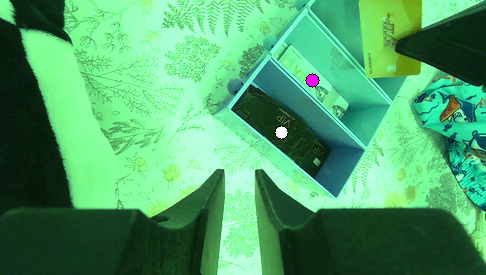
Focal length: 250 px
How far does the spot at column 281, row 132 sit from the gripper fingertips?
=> 177 mm
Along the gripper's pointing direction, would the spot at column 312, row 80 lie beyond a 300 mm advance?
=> no
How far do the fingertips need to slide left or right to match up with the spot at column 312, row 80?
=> 97 mm right
